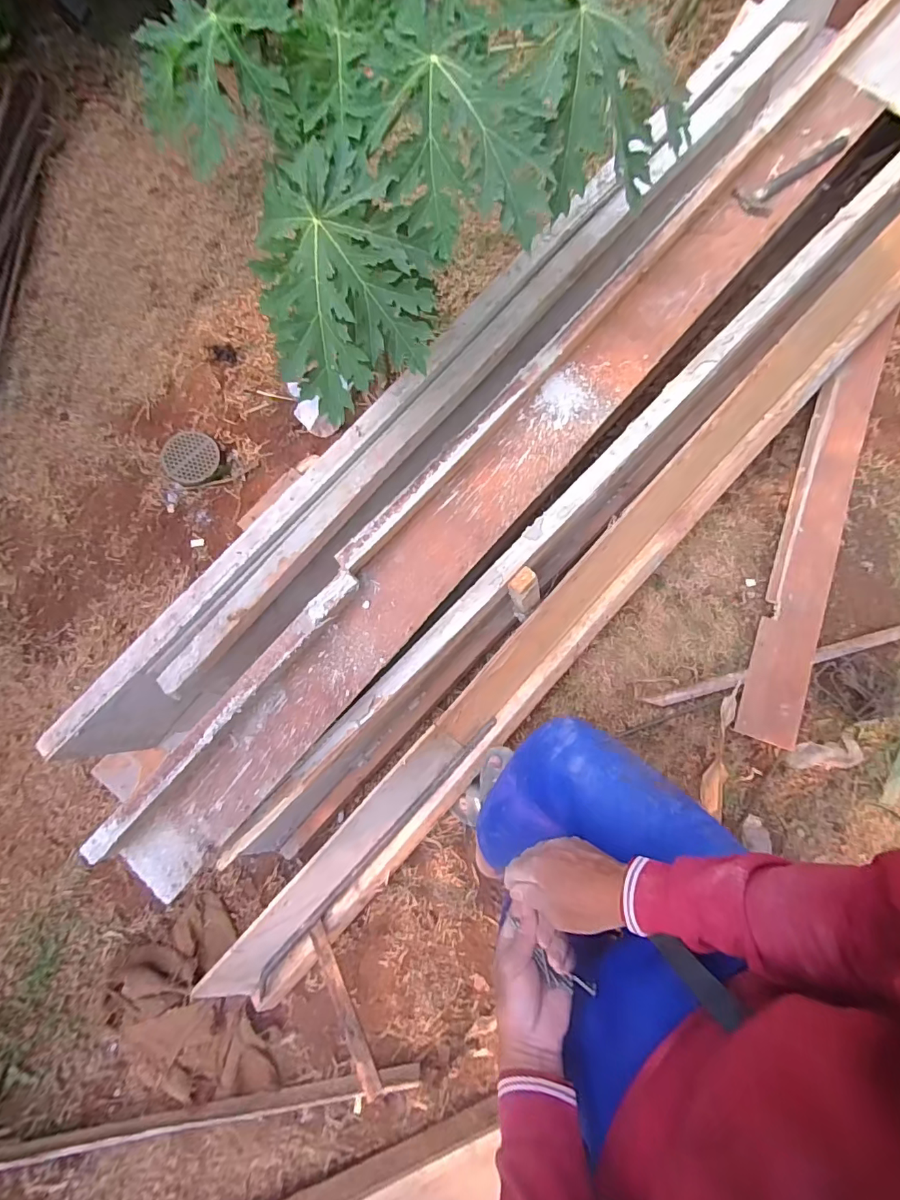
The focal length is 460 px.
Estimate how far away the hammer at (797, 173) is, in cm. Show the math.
Edge pixels: (733, 198), (849, 137)
Actual size across the view ≈ 30.9 cm
Size in pixels = √((849 - 733)² + (198 - 137)²) = 131 px
Depth = focal length · actual size / size in pixels = 460 · 30.9 / 131 = 108.5 cm
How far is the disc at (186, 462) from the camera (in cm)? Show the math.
Edge pixels: (159, 459), (221, 459)
Actual size across the view ≈ 19.6 cm
Size in pixels = 221 - 159 = 62 px
Depth = focal length · actual size / size in pixels = 460 · 19.6 / 62 = 145.4 cm
